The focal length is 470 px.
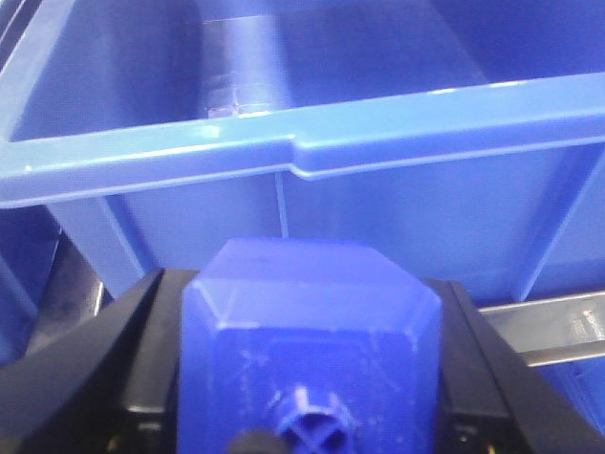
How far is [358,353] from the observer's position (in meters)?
0.071

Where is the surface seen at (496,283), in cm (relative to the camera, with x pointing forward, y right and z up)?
(27.8, 11.2, -3.2)

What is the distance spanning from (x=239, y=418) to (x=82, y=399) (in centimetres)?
2.2

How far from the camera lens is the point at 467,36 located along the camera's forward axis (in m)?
0.493

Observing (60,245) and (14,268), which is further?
(60,245)

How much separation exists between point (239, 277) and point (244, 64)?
18.69 inches

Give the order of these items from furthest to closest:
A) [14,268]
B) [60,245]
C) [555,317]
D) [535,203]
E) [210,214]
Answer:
[60,245], [555,317], [14,268], [535,203], [210,214]

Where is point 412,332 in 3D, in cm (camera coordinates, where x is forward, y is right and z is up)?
(7.1, 1.6, -1.6)

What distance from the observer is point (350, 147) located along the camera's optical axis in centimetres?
16.4

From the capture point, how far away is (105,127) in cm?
26.8

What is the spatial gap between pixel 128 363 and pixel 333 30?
538mm

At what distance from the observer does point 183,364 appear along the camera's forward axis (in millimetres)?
75

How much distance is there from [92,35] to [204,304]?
25.1 cm

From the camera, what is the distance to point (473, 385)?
7.7 centimetres

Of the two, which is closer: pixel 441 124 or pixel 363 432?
pixel 363 432

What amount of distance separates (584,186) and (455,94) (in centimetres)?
8.0

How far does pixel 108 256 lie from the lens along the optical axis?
0.690ft

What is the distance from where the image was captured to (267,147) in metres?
0.165

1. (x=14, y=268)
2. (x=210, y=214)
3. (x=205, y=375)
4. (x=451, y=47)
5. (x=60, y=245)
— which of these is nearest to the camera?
(x=205, y=375)

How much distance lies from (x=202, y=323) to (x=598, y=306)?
11.82 inches

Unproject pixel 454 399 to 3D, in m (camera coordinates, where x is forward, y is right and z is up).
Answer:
(0.074, 0.023, -0.026)

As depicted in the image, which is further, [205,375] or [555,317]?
[555,317]

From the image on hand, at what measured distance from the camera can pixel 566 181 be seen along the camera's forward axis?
21.3 cm
